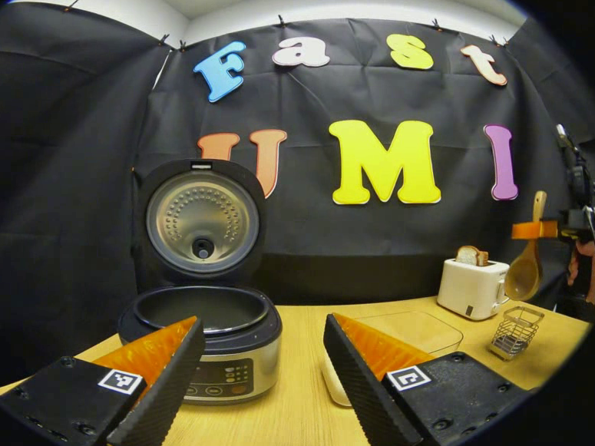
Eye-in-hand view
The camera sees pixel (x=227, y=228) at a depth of 40.2 cm.
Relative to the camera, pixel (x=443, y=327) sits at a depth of 45.2 cm.
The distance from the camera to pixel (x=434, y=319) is 50.9 cm.
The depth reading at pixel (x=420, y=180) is 65.3 cm.
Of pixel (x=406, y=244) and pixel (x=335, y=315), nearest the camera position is pixel (x=335, y=315).
